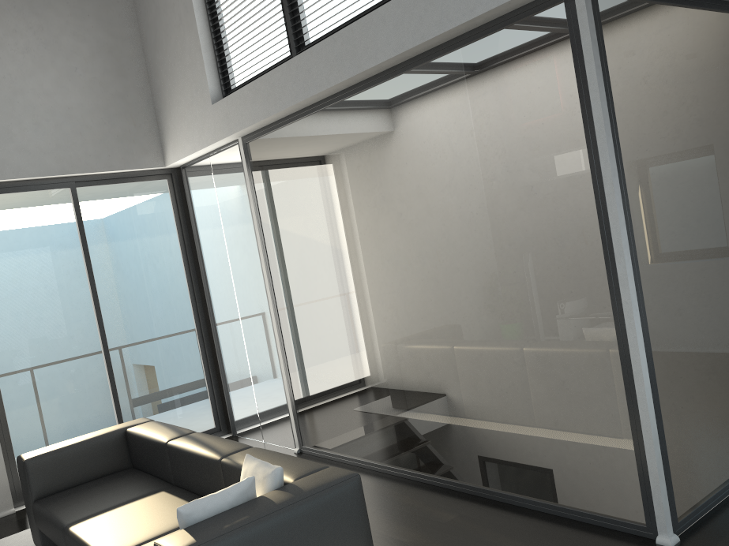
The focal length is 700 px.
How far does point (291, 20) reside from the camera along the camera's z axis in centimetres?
496

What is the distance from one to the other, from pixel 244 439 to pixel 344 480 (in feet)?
12.4

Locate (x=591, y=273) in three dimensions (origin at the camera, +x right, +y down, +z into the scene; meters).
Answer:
(1.12, 0.00, 3.44)

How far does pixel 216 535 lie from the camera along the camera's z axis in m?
2.75

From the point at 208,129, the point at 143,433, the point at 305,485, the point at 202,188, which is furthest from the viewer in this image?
the point at 202,188

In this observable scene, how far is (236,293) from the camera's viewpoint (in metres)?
6.38

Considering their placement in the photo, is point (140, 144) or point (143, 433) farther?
point (140, 144)

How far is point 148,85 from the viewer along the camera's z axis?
262 inches

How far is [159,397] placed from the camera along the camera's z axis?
6.65m

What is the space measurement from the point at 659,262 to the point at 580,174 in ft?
1.98

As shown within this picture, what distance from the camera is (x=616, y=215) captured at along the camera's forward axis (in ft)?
10.8

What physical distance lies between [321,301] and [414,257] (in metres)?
1.15

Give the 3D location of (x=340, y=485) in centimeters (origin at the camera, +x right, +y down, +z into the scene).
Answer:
(-11, 95, 310)

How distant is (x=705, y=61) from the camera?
3916mm

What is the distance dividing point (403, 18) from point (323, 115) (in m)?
1.15

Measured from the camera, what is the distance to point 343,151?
4.80m

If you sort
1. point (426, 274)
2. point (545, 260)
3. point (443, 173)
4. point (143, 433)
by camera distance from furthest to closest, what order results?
point (143, 433)
point (426, 274)
point (443, 173)
point (545, 260)

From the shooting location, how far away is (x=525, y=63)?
354 cm

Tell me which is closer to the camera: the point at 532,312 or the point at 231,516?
the point at 231,516

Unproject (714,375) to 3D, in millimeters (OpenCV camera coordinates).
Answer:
(1876, 549, 3743)

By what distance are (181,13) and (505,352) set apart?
405 centimetres

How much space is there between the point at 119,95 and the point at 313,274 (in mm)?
2752

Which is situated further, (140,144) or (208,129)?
(140,144)
